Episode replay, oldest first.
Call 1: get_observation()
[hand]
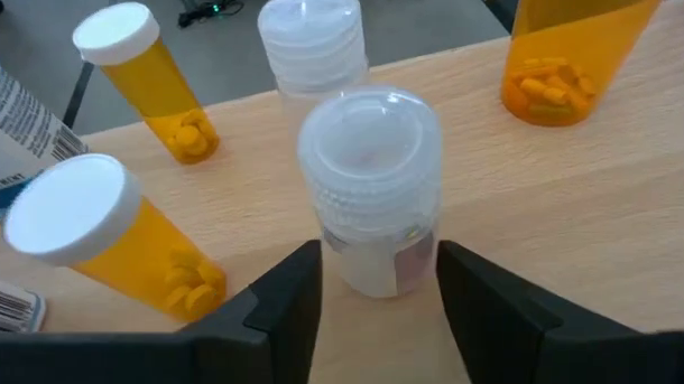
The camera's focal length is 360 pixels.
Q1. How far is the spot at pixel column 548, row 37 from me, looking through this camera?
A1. Around 12 centimetres

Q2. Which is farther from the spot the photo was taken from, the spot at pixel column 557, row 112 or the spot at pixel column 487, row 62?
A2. The spot at pixel column 487, row 62

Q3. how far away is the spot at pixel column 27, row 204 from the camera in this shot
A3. Around 8 centimetres

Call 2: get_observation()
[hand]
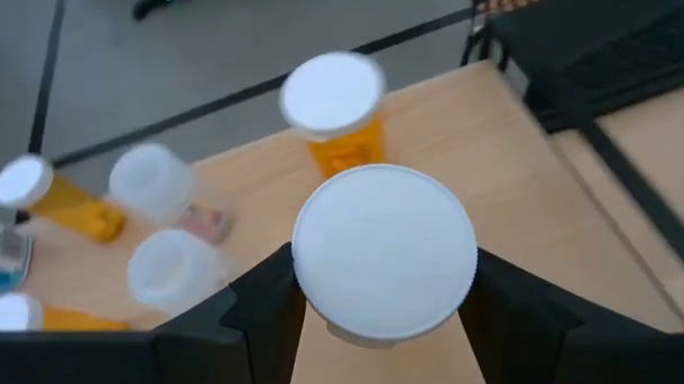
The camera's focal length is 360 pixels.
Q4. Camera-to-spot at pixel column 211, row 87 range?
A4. Around 171 centimetres

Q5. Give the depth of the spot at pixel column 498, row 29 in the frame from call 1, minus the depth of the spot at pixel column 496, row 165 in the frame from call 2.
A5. 153 centimetres

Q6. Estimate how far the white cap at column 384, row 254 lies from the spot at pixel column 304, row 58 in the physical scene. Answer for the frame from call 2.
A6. Around 173 centimetres

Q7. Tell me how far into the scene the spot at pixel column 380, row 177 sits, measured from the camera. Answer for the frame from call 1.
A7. Around 7 centimetres

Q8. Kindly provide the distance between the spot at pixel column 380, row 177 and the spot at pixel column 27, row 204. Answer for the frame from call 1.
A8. Around 8 centimetres

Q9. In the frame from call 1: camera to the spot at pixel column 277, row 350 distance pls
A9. Around 6 centimetres

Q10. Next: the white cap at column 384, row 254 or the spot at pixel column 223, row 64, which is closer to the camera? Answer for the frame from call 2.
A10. The white cap at column 384, row 254

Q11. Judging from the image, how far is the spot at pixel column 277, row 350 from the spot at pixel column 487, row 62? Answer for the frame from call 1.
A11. Around 16 centimetres

